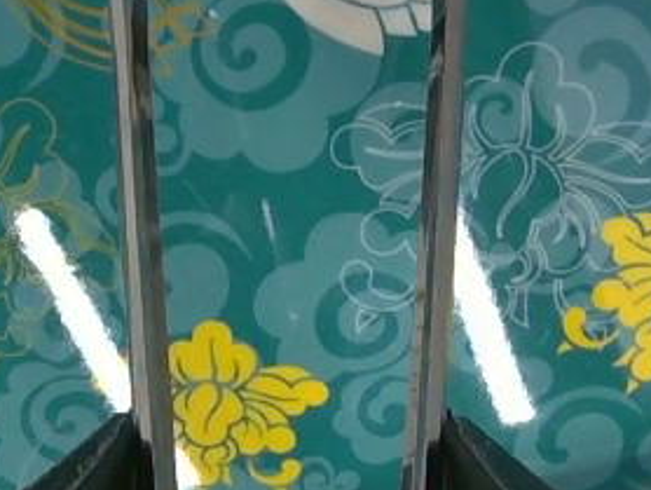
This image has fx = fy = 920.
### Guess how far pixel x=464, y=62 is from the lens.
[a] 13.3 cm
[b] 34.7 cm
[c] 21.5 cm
c

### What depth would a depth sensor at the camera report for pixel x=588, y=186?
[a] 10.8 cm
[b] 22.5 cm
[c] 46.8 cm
b

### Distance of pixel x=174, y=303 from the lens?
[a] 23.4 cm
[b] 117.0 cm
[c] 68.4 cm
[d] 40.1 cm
a

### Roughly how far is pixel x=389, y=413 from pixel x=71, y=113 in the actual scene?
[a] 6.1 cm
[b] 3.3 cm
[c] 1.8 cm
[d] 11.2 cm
d

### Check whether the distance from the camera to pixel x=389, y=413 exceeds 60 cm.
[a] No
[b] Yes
a

